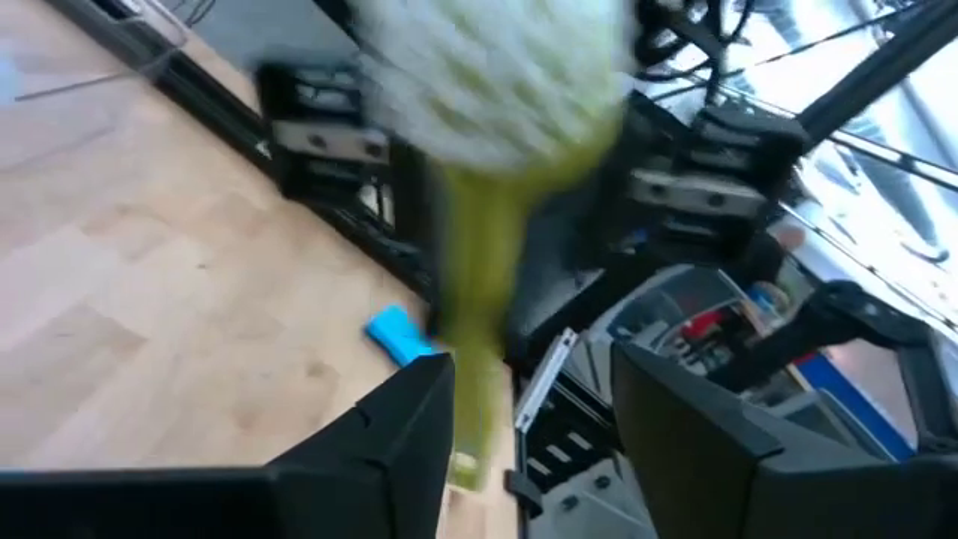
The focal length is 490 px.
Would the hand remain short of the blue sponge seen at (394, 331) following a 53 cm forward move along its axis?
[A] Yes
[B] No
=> [B] No
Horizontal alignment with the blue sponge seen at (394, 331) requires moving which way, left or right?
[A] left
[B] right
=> [A] left
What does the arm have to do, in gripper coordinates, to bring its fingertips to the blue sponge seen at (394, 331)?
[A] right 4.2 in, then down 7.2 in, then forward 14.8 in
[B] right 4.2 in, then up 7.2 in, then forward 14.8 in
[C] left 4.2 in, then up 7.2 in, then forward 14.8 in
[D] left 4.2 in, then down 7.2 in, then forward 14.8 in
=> [D] left 4.2 in, then down 7.2 in, then forward 14.8 in
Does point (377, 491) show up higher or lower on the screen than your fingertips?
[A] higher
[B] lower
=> [B] lower
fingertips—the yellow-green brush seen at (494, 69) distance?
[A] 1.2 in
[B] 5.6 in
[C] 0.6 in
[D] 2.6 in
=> [D] 2.6 in
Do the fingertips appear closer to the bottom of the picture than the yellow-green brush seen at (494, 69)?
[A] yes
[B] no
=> [A] yes
